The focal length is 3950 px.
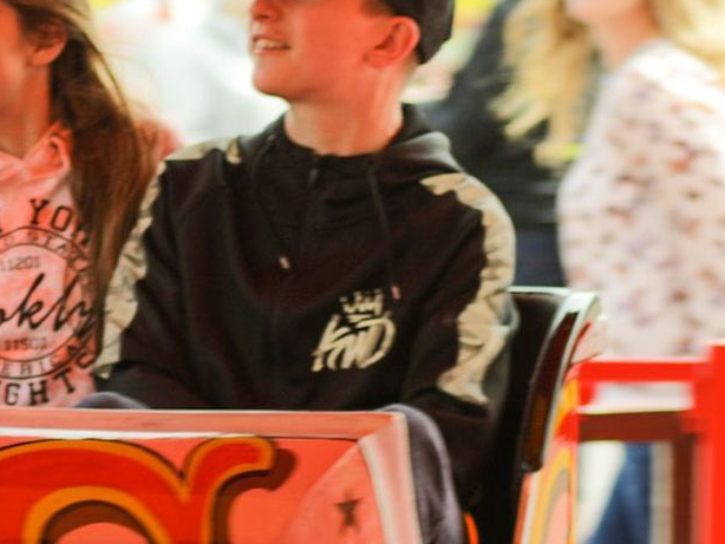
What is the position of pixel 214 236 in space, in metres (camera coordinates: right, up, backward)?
(-0.15, 0.04, -4.11)

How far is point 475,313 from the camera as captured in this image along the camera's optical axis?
391cm

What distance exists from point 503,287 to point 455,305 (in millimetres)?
82

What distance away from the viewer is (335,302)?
396 cm

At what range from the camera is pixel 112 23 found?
12321 millimetres

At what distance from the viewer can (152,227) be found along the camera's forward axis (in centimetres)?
421

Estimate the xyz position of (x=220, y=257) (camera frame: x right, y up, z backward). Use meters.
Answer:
(-0.15, 0.01, -4.09)

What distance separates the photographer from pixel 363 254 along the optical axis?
4.00 meters

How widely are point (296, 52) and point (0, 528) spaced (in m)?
0.94

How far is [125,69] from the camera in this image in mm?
4854

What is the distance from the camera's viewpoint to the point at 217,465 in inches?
131

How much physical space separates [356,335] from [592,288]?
2.29 meters

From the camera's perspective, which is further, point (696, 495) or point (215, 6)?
point (215, 6)

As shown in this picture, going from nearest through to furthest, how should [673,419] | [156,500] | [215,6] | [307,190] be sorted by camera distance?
1. [156,500]
2. [307,190]
3. [673,419]
4. [215,6]

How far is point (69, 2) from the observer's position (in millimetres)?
4532

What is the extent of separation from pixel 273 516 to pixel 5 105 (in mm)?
1269

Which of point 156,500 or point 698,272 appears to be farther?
point 698,272

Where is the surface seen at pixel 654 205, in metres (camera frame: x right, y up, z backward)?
(0.46, 0.10, -6.17)

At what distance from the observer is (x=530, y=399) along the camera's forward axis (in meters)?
3.91

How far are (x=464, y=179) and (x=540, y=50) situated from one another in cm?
324

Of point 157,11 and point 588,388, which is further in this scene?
point 157,11

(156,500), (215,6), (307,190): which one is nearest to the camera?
(156,500)

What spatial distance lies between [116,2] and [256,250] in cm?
923
